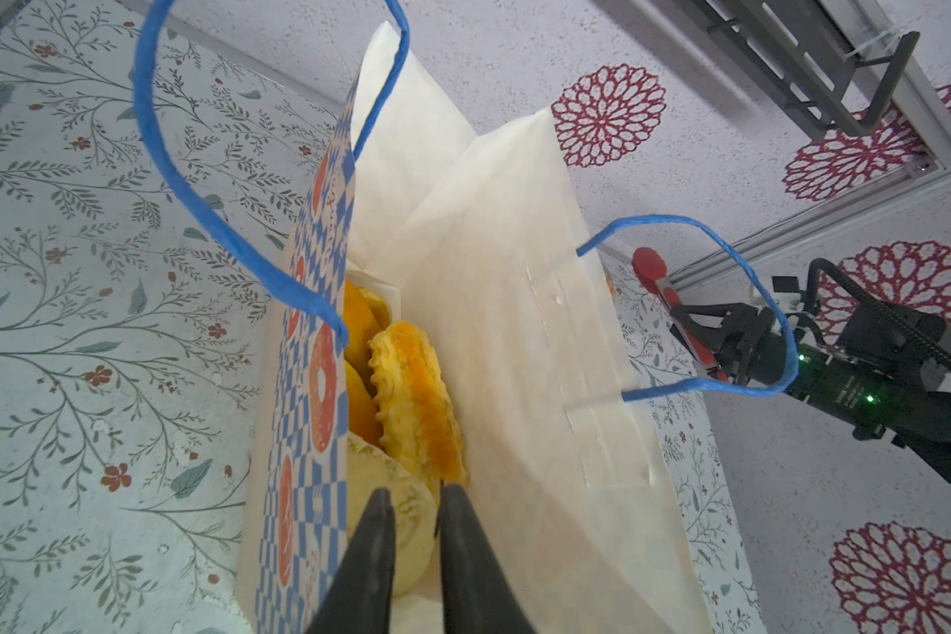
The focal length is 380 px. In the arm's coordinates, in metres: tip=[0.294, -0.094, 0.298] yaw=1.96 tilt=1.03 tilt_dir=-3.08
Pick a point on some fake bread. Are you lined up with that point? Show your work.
Fake bread: at (421, 431)
Spot straight below the gripper: (257, 508)
Error right in the image ≈ 0.093 m
Error up in the image ≈ 0.046 m
Image right, in the arm's axes = (cos(yaw), sin(yaw)) = (cos(1.96), sin(1.96)) = (-0.379, 0.925)
Image up, in the arm's axes = (-sin(yaw), cos(yaw)) = (-0.925, -0.379)
Move = error right × image right + error up × image up = 0.093 × (-0.379, 0.925) + 0.046 × (-0.925, -0.379) = (-0.078, 0.069) m
Goal = tip + move = (0.294, -0.094) + (-0.078, 0.069) = (0.216, -0.025) m
Distance to move = √((-0.078)² + 0.069²) = 0.104 m
Lined up (within 0.02 m)? 0.104 ≥ 0.02, so no
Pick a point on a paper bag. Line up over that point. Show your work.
Paper bag: at (459, 210)
Spot straight below the gripper: (257, 508)
Error right in the image ≈ 0.095 m
Error up in the image ≈ 0.199 m
Image right, in the arm's axes = (cos(yaw), sin(yaw)) = (cos(1.96), sin(1.96)) = (-0.379, 0.925)
Image up, in the arm's axes = (-sin(yaw), cos(yaw)) = (-0.925, -0.379)
Move = error right × image right + error up × image up = 0.095 × (-0.379, 0.925) + 0.199 × (-0.925, -0.379) = (-0.220, 0.012) m
Goal = tip + move = (0.294, -0.094) + (-0.220, 0.012) = (0.074, -0.082) m
Distance to move = √((-0.220)² + 0.012²) = 0.220 m
Lined up before the move (within 0.02 m)? 0.220 ≥ 0.02, so no
